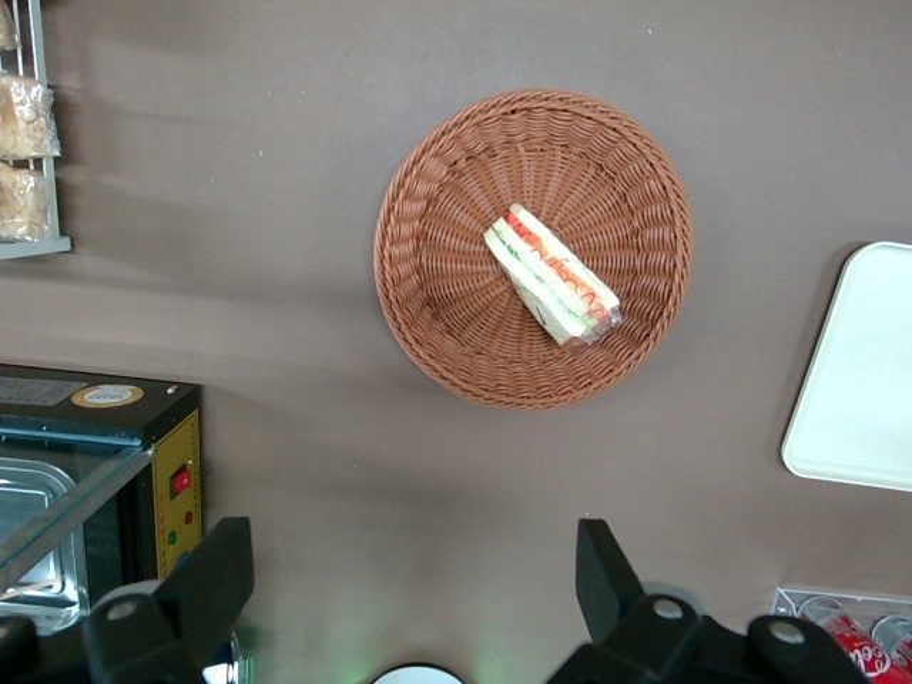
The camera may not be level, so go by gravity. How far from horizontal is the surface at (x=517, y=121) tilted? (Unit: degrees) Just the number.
61
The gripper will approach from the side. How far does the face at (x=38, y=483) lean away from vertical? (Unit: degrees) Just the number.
89
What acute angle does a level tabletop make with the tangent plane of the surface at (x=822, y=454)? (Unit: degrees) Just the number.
0
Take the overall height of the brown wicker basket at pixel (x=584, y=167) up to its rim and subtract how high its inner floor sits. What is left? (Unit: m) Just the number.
0.043
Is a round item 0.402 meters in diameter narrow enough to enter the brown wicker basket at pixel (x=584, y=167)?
Nope
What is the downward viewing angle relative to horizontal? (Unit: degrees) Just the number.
74
